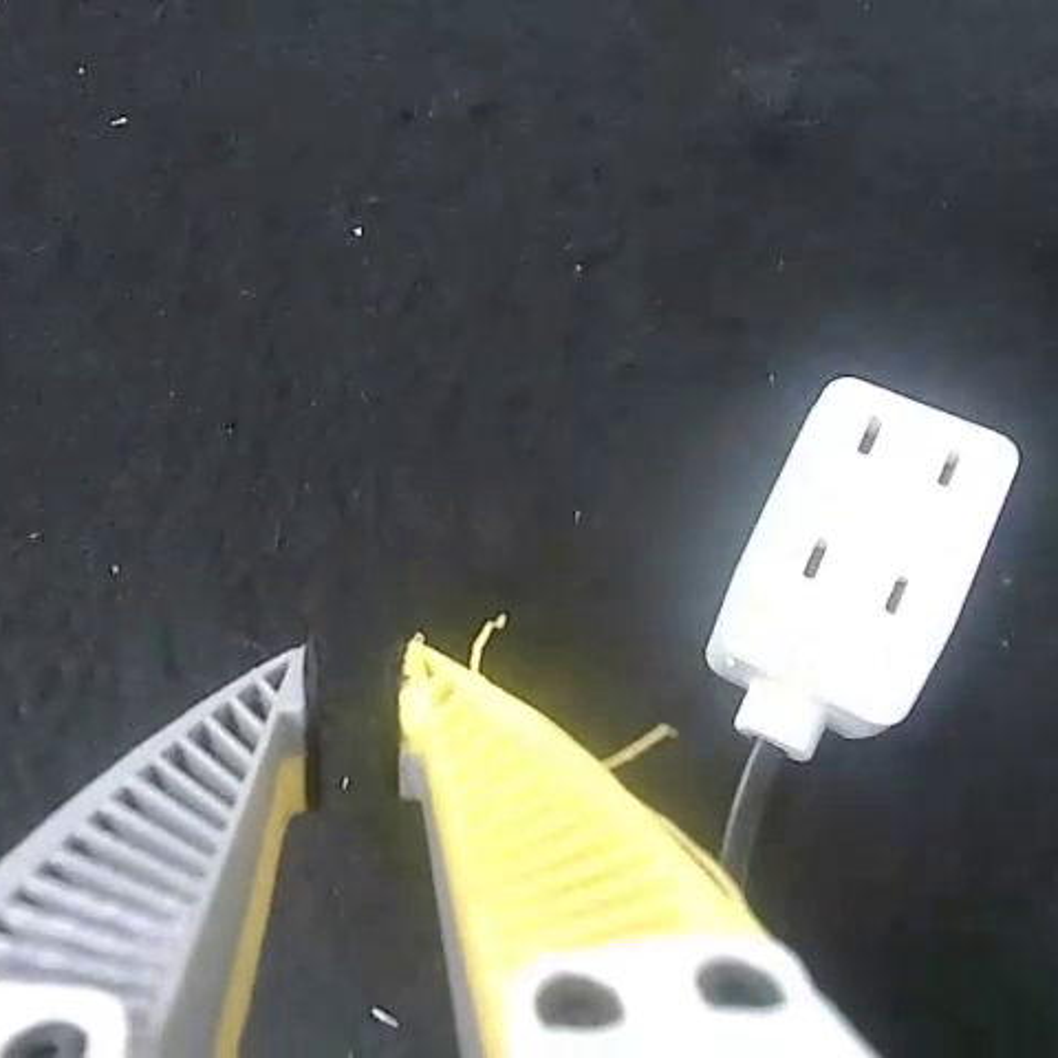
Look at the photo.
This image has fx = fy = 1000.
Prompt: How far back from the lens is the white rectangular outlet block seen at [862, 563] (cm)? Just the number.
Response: 14.9

